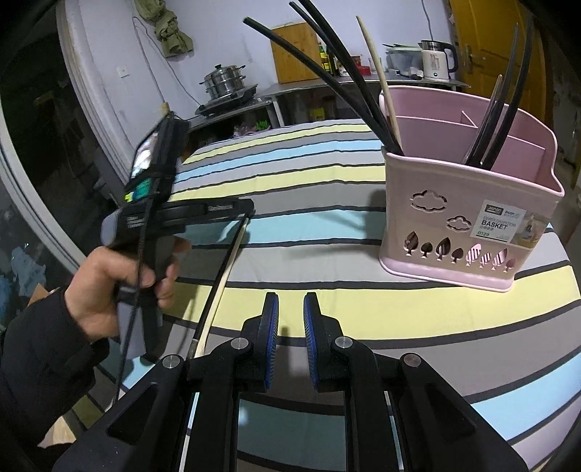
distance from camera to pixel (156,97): 1.016 metres.
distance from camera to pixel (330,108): 1.266 metres.
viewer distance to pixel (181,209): 0.159 metres.
